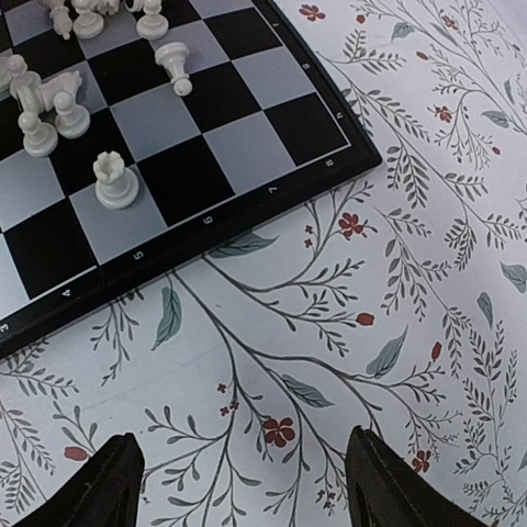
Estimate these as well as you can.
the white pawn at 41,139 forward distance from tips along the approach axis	8cm
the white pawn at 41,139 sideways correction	8cm to the left
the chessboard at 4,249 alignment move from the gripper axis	10cm to the left, 3cm up
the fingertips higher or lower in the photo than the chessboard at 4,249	lower
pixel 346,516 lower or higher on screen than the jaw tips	lower
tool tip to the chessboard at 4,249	12cm
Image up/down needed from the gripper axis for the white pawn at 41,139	up
